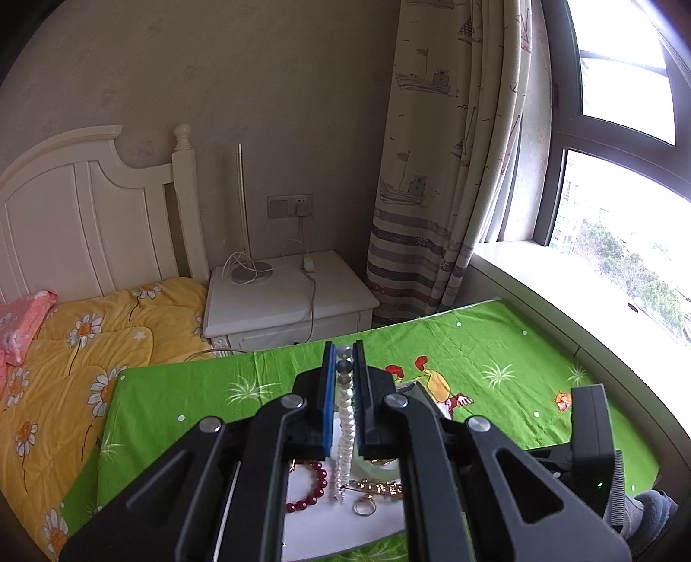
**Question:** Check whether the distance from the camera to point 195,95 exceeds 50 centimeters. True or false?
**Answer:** True

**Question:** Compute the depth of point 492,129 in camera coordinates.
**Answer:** Around 46.3 centimeters

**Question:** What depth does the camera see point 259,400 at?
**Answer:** Around 32.4 centimeters

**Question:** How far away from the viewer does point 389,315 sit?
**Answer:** Around 90.4 centimeters

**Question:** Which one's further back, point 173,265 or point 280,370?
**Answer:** Point 173,265

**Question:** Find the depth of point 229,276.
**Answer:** Around 89.7 centimeters

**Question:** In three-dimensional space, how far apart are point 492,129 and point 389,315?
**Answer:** Around 66.1 centimeters

